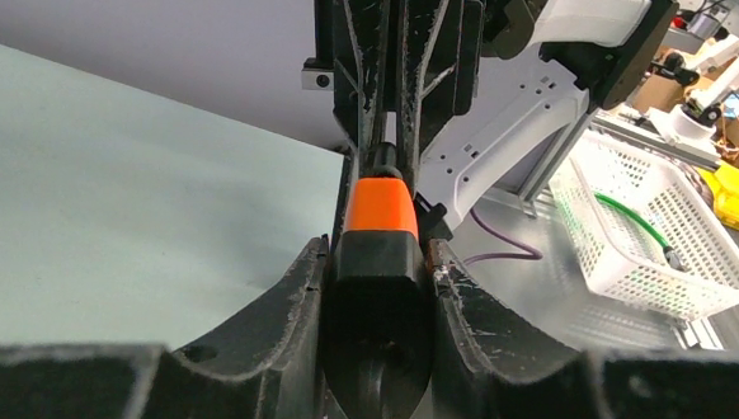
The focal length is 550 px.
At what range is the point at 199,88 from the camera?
2.674 feet

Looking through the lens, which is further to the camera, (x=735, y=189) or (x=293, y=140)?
(x=735, y=189)

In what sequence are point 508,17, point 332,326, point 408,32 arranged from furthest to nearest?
point 508,17 > point 408,32 > point 332,326

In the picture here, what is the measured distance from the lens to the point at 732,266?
0.786 m

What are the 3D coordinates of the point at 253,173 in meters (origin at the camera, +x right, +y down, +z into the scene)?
(-0.151, -0.048, 0.718)

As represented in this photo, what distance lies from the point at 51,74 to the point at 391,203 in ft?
2.455

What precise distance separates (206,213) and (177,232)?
4.6 cm

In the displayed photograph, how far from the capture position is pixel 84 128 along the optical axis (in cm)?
67.0

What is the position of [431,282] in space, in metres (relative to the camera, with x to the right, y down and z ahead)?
(0.013, 0.015, 0.113)

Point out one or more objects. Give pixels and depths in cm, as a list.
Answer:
- padlock (379, 219): 12.8 cm

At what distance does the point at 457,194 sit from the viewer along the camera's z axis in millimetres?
529

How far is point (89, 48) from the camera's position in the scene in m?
0.782

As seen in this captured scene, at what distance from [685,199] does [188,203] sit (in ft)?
2.637

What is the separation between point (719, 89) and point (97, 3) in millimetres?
1313

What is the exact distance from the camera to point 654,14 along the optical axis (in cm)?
46.9

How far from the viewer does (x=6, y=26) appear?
767mm

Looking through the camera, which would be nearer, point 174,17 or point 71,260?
point 71,260

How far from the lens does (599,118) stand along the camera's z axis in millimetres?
1233
